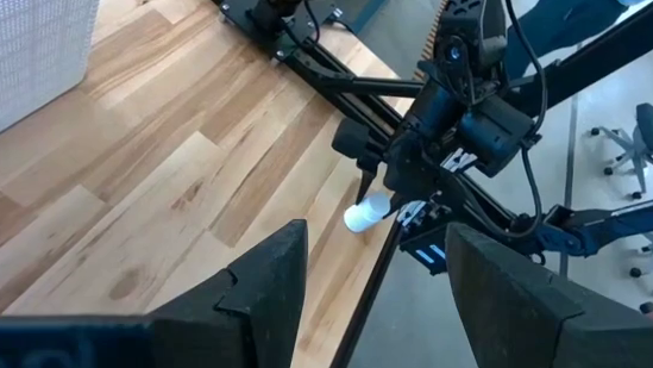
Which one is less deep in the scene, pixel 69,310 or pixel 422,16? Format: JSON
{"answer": "pixel 69,310"}
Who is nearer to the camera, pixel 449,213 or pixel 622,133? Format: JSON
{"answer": "pixel 449,213"}
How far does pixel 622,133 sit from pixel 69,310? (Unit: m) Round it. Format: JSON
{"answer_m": 4.1}
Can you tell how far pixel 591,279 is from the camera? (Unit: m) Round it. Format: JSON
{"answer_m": 2.4}
